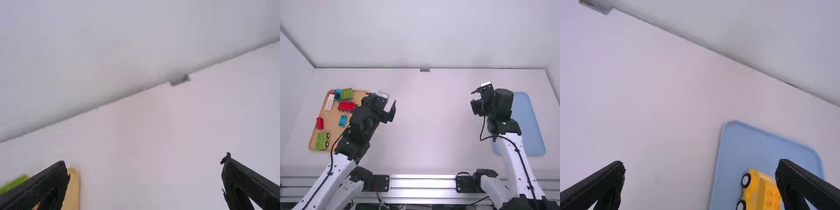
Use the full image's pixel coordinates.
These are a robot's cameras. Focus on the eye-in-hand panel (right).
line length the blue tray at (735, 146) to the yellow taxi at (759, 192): 10.0 cm.
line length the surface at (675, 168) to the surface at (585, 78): 23.9 cm.
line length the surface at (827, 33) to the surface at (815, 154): 28.8 cm.
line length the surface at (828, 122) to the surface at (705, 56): 41.6 cm.
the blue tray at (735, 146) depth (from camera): 36.4 cm.
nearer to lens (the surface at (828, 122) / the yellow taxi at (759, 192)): The yellow taxi at (759, 192).
